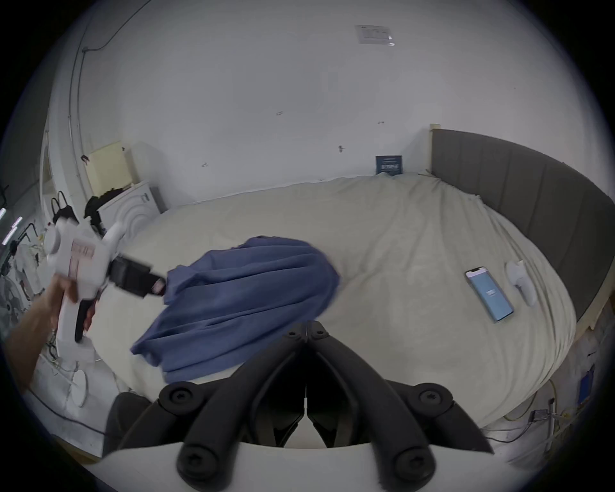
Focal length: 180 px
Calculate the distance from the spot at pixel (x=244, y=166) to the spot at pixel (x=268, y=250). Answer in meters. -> Around 0.962 meters, point to point.
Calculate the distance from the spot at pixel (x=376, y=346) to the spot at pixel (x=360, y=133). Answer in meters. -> Around 1.109 meters, point to point.
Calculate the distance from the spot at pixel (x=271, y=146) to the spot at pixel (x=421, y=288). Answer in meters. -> Around 1.119 meters, point to point.
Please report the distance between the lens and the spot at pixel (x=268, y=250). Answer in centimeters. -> 41.6 centimeters from the camera.
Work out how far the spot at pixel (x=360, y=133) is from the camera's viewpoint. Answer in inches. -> Its depth is about 36.9 inches.
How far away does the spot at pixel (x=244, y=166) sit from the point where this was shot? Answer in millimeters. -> The depth is 1123 millimeters.
